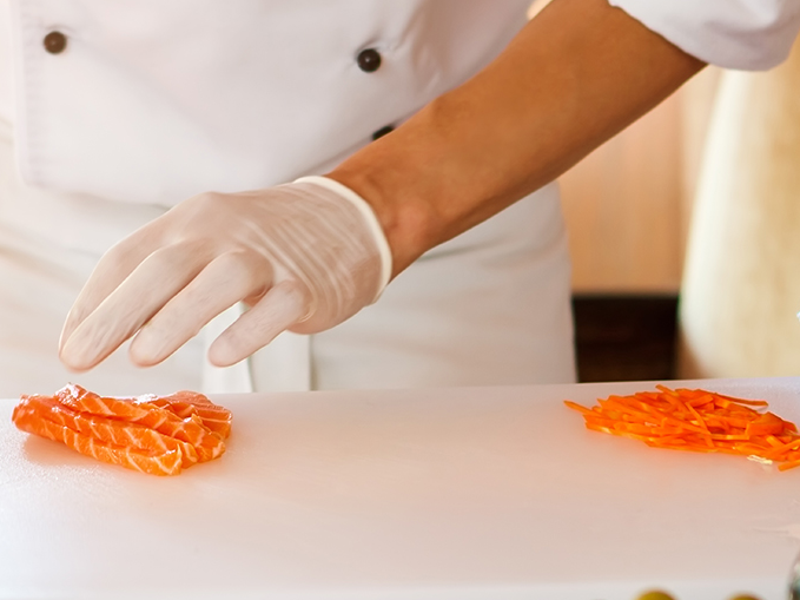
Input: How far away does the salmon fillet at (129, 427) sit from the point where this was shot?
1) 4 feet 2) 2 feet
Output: 1
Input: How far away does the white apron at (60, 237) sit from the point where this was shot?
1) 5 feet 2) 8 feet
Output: 1
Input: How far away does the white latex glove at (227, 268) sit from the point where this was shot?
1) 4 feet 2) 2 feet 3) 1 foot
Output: 1
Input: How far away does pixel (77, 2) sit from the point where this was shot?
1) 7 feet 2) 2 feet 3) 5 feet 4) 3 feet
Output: 3
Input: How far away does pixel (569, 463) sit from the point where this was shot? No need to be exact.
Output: 4 feet
